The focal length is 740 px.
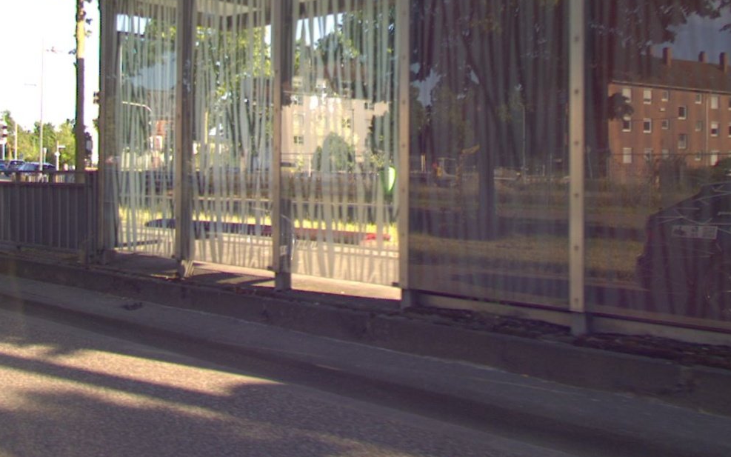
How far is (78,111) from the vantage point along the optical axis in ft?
27.5

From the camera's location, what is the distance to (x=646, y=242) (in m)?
4.49

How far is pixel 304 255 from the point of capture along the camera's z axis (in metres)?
7.97

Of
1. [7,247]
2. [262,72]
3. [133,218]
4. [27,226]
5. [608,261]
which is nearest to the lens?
[608,261]

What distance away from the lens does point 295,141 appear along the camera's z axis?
5.86 m

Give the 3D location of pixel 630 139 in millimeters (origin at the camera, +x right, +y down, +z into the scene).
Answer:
(1532, -518, 4496)

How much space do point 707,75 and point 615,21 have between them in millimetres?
605

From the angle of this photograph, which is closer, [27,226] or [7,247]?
[27,226]

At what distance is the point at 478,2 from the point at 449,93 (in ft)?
2.05

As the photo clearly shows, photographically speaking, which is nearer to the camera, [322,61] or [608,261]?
[608,261]

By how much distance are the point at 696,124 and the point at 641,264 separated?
0.83 m

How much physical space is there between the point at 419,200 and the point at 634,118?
1499 millimetres

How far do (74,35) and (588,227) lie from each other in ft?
21.3

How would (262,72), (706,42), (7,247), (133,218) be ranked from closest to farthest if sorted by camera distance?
1. (706,42)
2. (262,72)
3. (133,218)
4. (7,247)

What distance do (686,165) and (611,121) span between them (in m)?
0.46

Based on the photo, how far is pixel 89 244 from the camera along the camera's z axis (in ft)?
24.2

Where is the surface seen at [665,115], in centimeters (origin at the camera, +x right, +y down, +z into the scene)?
(170, -64, 440)

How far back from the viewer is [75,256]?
312 inches

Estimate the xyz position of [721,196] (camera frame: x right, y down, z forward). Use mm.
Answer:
(1911, -183, 4259)

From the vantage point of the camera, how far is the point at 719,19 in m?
4.16

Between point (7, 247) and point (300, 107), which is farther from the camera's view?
point (7, 247)

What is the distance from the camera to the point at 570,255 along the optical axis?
15.5ft

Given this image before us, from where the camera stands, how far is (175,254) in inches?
305
